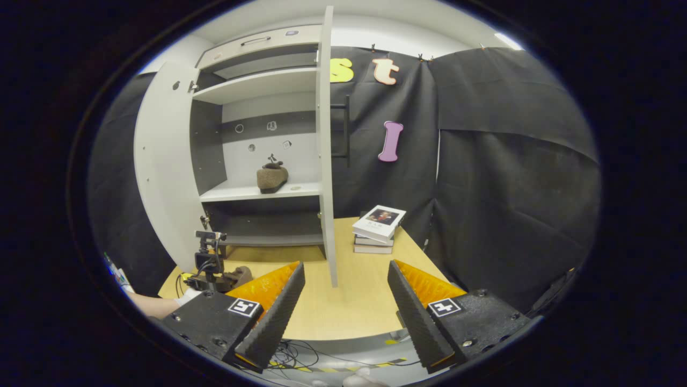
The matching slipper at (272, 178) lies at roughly 51.5 centimetres from the camera.
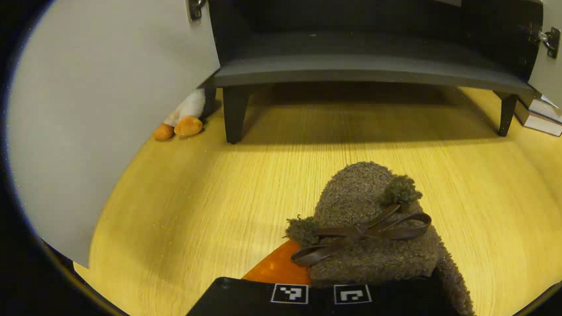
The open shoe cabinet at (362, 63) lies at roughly 16.9 centimetres from the camera.
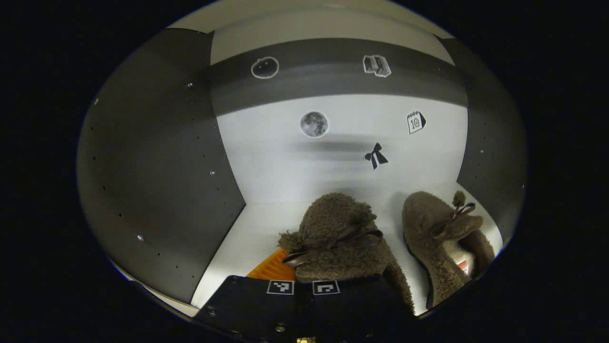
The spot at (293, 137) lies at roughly 21.9 centimetres from the camera.
